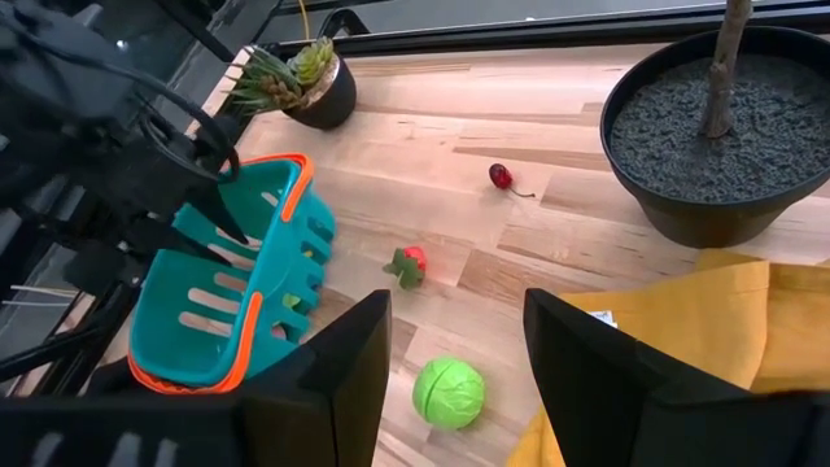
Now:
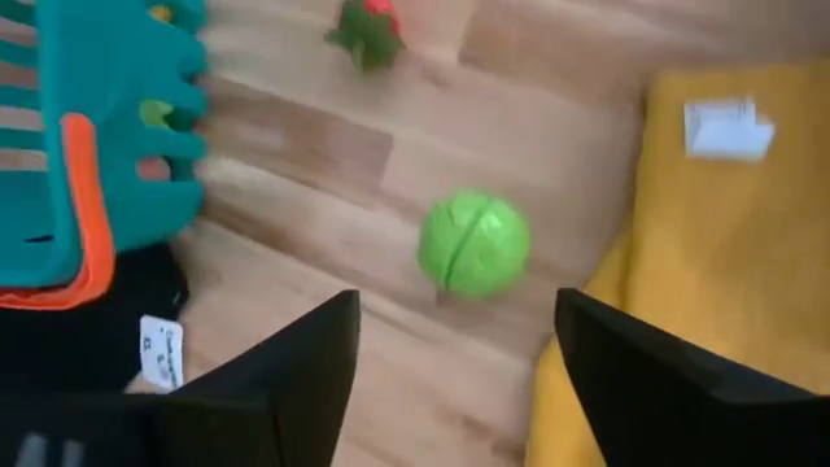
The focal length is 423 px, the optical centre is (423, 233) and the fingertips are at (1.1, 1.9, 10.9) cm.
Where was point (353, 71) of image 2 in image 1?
[399, 289]
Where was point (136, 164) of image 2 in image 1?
[272, 326]
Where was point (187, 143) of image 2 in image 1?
[300, 320]
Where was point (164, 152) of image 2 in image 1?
[287, 322]
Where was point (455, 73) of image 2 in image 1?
[455, 291]
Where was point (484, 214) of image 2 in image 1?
[449, 368]
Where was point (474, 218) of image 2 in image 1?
[443, 369]
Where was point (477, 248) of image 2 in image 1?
[443, 386]
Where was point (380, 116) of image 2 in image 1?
[410, 314]
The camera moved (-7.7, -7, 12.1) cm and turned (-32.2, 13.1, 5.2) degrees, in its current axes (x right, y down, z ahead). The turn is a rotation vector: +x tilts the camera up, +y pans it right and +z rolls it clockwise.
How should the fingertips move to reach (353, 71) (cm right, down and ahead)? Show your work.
Match in image 1: (399, 289)
Lens distortion: small
Without the rotation = (399, 289) rotated by (32.2, -13.1, -5.2) degrees = (283, 42)
Parallax in x = 283 - 353 = -70 px
Pixels from centre = 283 - 423 = -140 px
Depth = (focal length * move right - pixels from centre * move ahead) / parallax = (423 * (-7.7) - (-140) * 12.1) / (-70) = (-3257.1 - (-1694)) / (-70) = -1563.1 / (-70) = 22.3 cm
Right of the camera = (x - centre x) * depth / focal length = (353 - 423) * 22.3 / 423 = -3.7 cm
Down from the camera = (y - centre y) * depth / focal length = (71 - 233) * 22.3 / 423 = -8.5 cm
Offset = (right, down, depth) - fingertips = (-3.7, -8.5, 22.3) - (1.1, 1.9, 10.9) = (-4.8, -10.4, 11.4) cm
If I closed now, would that point be between the fingertips? no
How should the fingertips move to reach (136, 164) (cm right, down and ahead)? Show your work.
Match in image 1: (272, 326)
Lens distortion: small
Without the rotation = (272, 326) rotated by (32.2, -13.1, -5.2) degrees = (141, 97)
Parallax in y = 97 - 164 = -67 px
Pixels from centre = 97 - 233 = -136 px
Depth = (focal length * move down - pixels from centre * move ahead) / parallax = (423 * (-7) - (-136) * 12.1) / (-67) = (-2961 - (-1645.6)) / (-67) = -1315.4 / (-67) = 19.6 cm
Right of the camera ~ -13.5 cm
Down from the camera ~ -3.3 cm
Offset = (right, down, depth) - fingertips = (-13.5, -3.3, 19.6) - (1.1, 1.9, 10.9) = (-14.6, -5.2, 8.7) cm
If I closed now, would that point be between the fingertips? no
